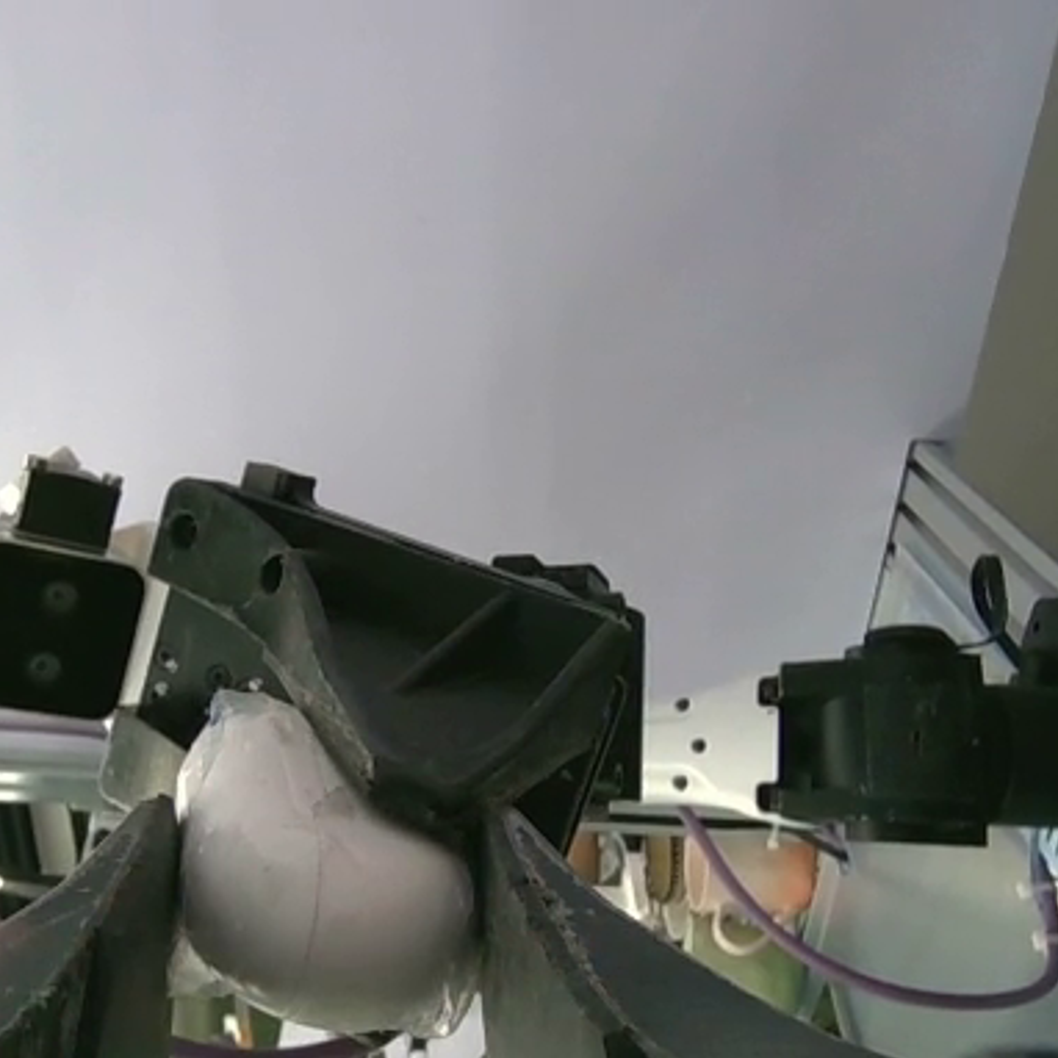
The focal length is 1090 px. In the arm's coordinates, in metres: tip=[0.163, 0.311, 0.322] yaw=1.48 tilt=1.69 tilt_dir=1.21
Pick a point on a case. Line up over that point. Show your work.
Case: pixel (317, 832)
Where the gripper would land: right of the image
Offset right in the image ~ -0.012 m
Offset up in the image ~ -0.009 m
Image right, in the arm's axes = (cos(yaw), sin(yaw)) = (cos(1.48), sin(1.48)) = (0.091, 0.996)
Image up, in the arm's axes = (-sin(yaw), cos(yaw)) = (-0.996, 0.091)
Move = offset right * image right + offset up * image up = -0.012 * (0.091, 0.996) + (-0.009) * (-0.996, 0.091) = (0.008, -0.013) m
Target = tip + move = (0.163, 0.311) + (0.008, -0.013) = (0.171, 0.298) m
Length of the move = sqrt(0.008**2 + (-0.013)**2) = 0.015 m
Lined up already (within 0.02 m)? 0.015 < 0.02, so yes
